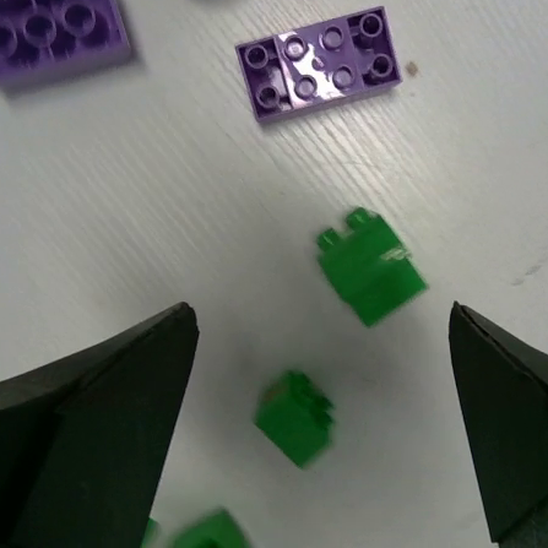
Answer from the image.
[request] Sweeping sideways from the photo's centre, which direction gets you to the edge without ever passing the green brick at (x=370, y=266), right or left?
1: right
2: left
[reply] 2
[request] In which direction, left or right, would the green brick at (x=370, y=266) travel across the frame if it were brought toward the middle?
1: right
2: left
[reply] 2
